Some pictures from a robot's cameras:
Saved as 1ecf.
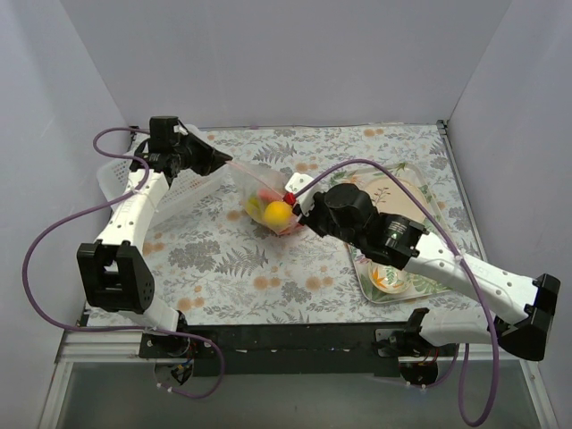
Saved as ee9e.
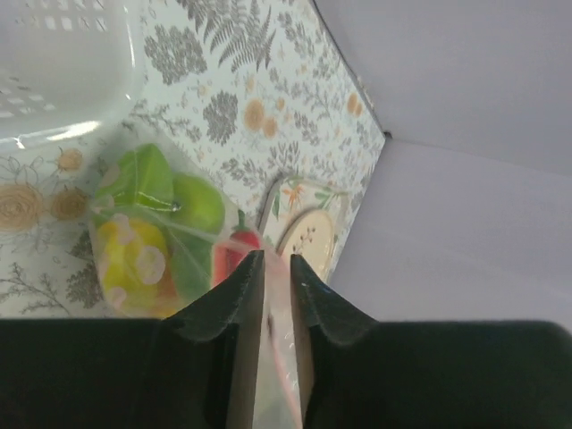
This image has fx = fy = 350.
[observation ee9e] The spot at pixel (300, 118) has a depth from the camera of 54.9 cm.
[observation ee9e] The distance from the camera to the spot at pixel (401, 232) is 87.3 cm.
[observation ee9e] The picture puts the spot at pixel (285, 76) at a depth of 48.9 cm.
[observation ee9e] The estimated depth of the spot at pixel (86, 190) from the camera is 31.0 cm.
